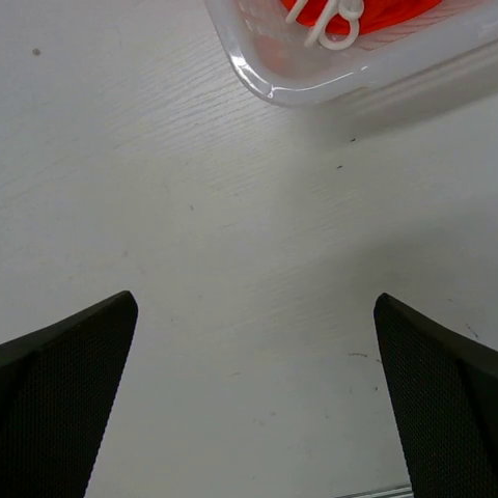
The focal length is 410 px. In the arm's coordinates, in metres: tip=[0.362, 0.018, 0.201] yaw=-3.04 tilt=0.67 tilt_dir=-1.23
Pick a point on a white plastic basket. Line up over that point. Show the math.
White plastic basket: at (289, 75)
Spot straight below the gripper: (307, 220)
Gap right in the image ≈ -0.002 m
Gap up in the image ≈ 0.093 m
Image right, in the arm's axes = (cos(yaw), sin(yaw)) = (cos(-3.04), sin(-3.04)) = (-0.995, -0.101)
Image up, in the arm's axes = (-sin(yaw), cos(yaw)) = (0.101, -0.995)
Move = gap right × image right + gap up × image up = -0.002 × (-0.995, -0.101) + 0.093 × (0.101, -0.995) = (0.011, -0.092) m
Goal = tip + move = (0.362, 0.018) + (0.011, -0.092) = (0.373, -0.074) m
Length of the move = √(0.011² + (-0.092)²) = 0.093 m
Lined up already (within 0.02 m)? 0.093 ≥ 0.02, so no
